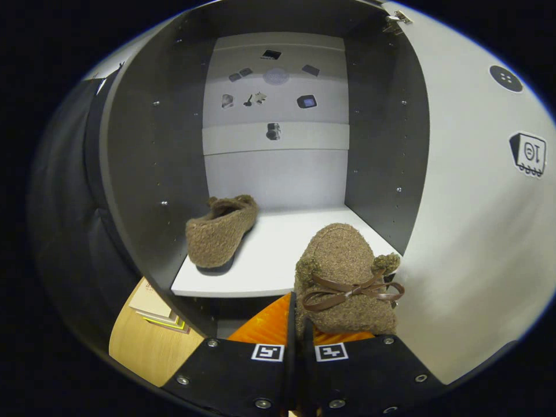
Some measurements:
Tell me if the white shelf at (276, 255) is farther away than the shoe cabinet at (154, 174).
Answer:
Yes.
What's the range from the camera to the point at (253, 256)?
Answer:
0.275 m.
I need to know: is the point at (313, 197) nearer the camera than the point at (407, 128) is?
Answer:
No.
Which has the lower depth value, the point at (317, 77) or the point at (172, 169)?
Answer:
The point at (172, 169).
Depth to the point at (297, 147), please.
Answer:
0.404 m.
